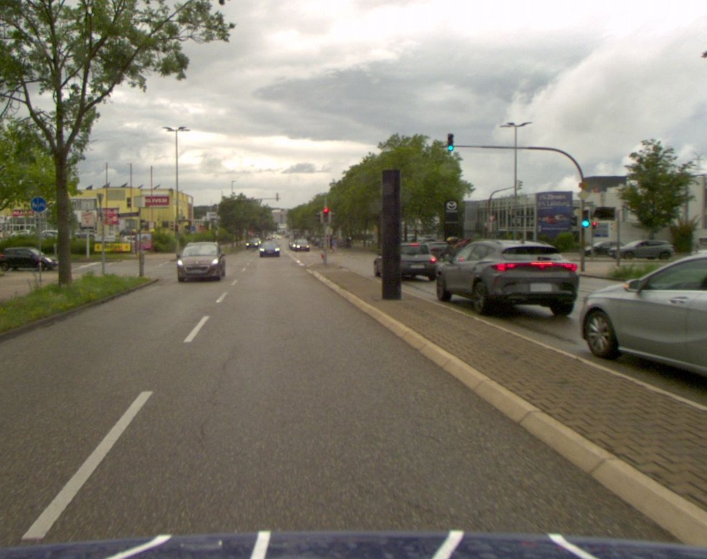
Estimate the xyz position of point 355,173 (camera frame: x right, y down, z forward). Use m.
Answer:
(-0.54, -14.71, 79.20)

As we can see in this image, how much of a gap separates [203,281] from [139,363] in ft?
50.8

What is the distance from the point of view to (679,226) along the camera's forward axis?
205ft

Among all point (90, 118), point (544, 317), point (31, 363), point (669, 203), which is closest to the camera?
point (31, 363)

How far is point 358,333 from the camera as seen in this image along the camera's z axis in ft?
33.3

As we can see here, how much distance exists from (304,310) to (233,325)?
8.62 ft

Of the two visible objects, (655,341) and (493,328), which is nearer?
(655,341)

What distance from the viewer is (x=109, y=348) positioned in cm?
880

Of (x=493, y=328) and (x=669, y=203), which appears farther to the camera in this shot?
(x=669, y=203)

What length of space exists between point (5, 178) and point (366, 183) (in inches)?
1569

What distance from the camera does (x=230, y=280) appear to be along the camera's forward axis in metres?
23.5

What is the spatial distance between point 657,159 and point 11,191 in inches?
2381

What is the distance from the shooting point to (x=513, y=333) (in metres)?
10.7

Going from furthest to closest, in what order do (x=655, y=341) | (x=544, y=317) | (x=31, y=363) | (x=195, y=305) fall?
(x=195, y=305)
(x=544, y=317)
(x=31, y=363)
(x=655, y=341)

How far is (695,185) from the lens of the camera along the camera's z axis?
6762cm

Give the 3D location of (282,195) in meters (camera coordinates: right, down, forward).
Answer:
(-8.43, -9.31, 62.34)

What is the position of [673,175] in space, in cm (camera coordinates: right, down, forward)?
(3001, -1021, 6021)

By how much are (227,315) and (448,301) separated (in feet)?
17.9

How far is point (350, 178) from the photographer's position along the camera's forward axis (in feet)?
262

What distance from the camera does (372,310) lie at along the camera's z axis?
495 inches

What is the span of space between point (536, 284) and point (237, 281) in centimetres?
1393

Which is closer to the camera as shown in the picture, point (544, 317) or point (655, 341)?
point (655, 341)

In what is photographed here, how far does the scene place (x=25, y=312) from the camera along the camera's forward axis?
37.0ft
